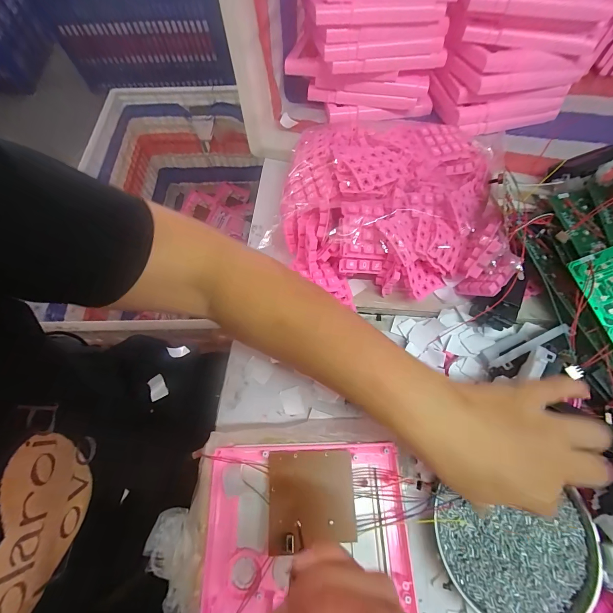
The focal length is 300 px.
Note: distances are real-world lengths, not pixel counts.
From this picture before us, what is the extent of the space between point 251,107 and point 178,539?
1.626 feet

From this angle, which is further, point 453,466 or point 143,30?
point 143,30

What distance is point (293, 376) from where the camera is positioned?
33.9 cm

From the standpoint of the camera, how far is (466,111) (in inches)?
17.09

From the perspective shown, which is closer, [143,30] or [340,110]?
[340,110]

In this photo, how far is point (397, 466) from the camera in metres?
0.27

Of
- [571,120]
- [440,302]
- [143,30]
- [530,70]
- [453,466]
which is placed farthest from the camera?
[143,30]

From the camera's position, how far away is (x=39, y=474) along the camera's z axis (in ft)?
0.61

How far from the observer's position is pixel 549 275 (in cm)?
34.0

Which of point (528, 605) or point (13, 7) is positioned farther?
point (13, 7)

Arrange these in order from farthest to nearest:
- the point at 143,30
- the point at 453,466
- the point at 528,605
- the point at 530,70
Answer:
the point at 143,30, the point at 530,70, the point at 528,605, the point at 453,466

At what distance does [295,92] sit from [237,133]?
27.15 inches

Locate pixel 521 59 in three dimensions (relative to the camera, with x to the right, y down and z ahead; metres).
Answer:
(0.281, -0.323, 0.396)

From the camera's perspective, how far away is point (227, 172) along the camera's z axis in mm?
1267

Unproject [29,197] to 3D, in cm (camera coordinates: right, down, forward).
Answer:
(-19.6, -7.7, 21.5)

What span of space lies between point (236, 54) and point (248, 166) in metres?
0.92

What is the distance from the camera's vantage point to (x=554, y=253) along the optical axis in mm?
346

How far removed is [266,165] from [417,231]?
0.914 feet

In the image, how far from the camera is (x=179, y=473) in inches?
15.23

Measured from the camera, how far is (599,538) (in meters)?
0.26

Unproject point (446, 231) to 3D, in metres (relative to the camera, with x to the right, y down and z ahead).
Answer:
(0.156, -0.083, 0.336)

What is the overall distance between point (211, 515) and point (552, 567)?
295mm

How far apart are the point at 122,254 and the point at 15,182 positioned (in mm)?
76
